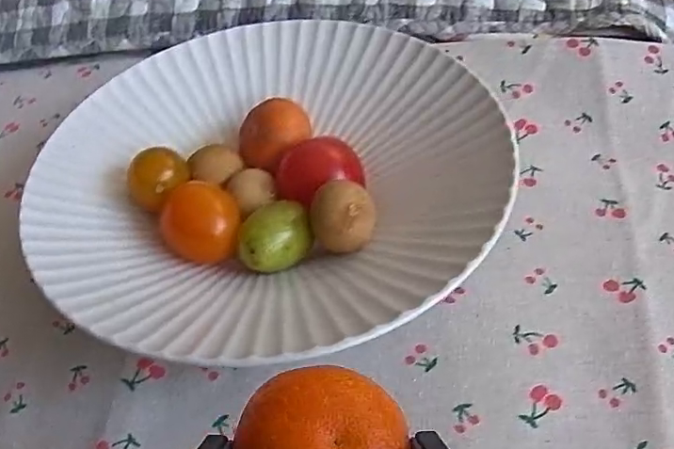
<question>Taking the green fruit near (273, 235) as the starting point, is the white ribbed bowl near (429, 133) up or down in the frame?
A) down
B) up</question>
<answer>B</answer>
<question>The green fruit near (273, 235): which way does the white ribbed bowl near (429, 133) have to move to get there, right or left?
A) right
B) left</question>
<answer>B</answer>
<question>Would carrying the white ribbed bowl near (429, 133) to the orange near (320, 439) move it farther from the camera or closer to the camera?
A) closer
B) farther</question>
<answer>A</answer>
